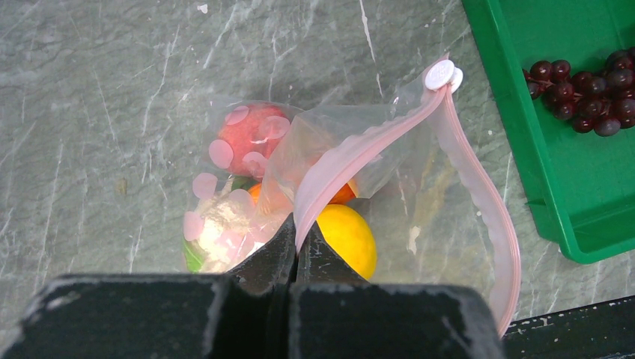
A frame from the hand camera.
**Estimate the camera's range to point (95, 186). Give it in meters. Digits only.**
0.370

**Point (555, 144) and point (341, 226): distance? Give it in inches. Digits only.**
11.6

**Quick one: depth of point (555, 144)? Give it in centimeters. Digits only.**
37.4

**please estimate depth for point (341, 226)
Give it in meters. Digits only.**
0.262

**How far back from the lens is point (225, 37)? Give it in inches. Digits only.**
14.6

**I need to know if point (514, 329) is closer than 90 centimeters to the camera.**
Yes

